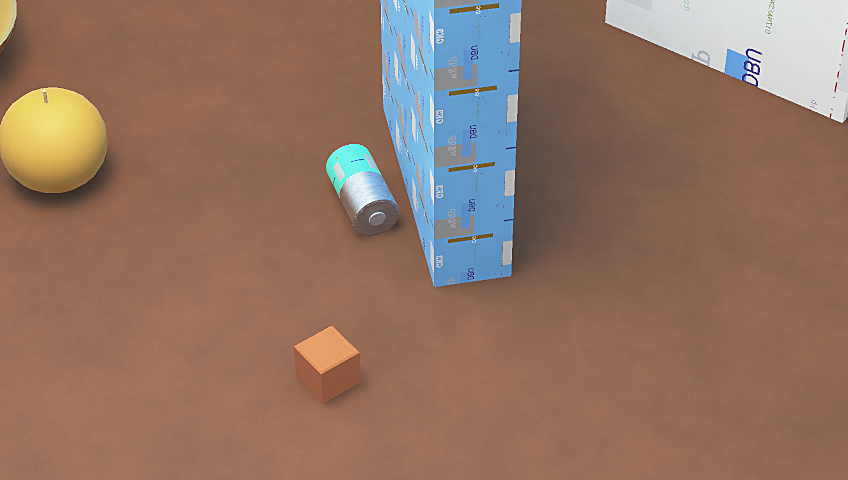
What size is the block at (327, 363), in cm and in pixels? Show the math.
Physical span ≈ 4.2 cm
Opposite edges: (300, 379), (355, 348)
Span in pixels = √((355 - 300)² + (379 - 348)²) = 63 px
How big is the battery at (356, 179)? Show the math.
Physical span ≈ 6.8 cm
Opposite edges: (341, 147), (383, 232)
Span in pixels = √((383 - 341)² + (232 - 147)²) = 95 px
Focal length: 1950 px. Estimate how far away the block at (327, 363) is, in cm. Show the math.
Depth = focal length × physical span / span in pixels = 1950 × 4.2 / 63 = 130.0 cm
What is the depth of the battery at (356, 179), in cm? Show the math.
Depth = focal length × physical span / span in pixels = 1950 × 6.8 / 95 = 139.6 cm
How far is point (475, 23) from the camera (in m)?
1.150
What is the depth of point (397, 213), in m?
1.327
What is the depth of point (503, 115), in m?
1.204
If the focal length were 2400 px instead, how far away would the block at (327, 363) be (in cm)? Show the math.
Depth = focal length × physical span / span in pixels = 2400 × 4.2 / 63 = 160.0 cm
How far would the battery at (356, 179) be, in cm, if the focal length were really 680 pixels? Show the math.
Depth = focal length × physical span / span in pixels = 680 × 6.8 / 95 = 48.7 cm
